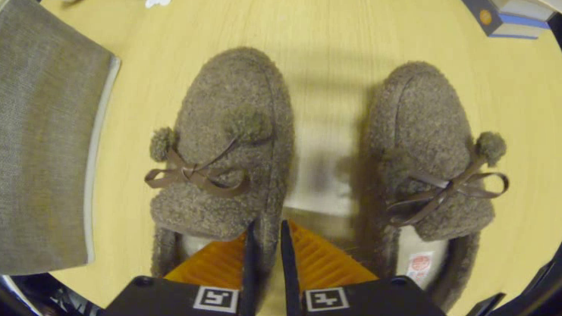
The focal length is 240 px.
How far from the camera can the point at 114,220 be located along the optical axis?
196 millimetres

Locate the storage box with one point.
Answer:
[20, 145]

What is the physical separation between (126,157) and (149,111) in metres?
0.06

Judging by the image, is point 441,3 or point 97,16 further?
point 97,16

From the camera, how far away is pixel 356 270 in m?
0.10

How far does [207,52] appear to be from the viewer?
0.20 metres

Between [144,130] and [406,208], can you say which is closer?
[406,208]

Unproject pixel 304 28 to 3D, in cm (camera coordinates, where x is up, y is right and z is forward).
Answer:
(14.1, 2.3, 20.3)

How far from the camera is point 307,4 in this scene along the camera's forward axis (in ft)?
0.68

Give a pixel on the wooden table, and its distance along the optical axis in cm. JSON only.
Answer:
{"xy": [316, 31], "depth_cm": 20.2}

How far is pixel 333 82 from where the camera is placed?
195 mm

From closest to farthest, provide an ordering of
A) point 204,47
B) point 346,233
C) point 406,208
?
point 406,208
point 346,233
point 204,47

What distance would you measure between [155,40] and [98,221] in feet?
0.77

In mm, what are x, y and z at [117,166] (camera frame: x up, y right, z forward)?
(-16, -156, 199)

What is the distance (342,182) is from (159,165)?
15.3 cm

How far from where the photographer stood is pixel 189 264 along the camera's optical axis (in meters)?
0.10

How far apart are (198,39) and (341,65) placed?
144 mm

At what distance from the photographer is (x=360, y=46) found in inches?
7.79

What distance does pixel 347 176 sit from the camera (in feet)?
0.61
